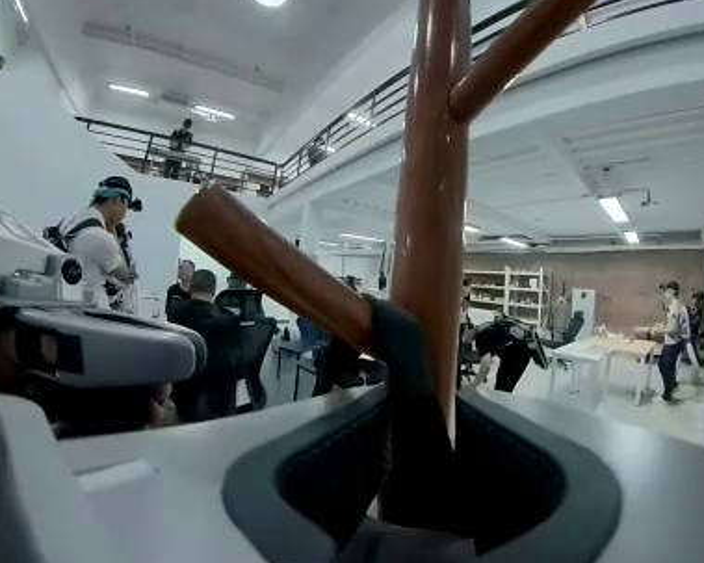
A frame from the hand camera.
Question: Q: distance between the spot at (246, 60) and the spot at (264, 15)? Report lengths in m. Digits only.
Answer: 1.32

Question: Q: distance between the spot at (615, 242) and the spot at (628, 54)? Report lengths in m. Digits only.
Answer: 4.15

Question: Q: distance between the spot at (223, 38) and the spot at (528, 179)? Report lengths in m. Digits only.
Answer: 5.79

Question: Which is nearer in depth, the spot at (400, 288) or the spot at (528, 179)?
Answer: spot at (400, 288)

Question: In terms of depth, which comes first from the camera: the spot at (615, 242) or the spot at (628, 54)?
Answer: spot at (628, 54)

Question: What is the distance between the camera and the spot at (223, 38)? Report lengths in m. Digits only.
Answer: 4.12

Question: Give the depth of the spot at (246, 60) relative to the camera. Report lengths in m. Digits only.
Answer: 4.71

